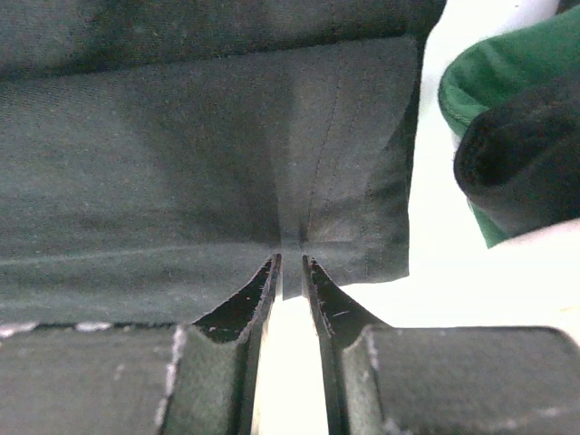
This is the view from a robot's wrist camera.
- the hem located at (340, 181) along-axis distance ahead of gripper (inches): 0.5
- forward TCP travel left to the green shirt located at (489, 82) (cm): 1.7
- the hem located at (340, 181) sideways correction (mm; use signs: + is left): -18
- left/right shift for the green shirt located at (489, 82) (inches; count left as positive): -2.4
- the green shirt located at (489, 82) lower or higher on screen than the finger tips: higher
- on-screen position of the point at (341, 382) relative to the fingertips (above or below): below
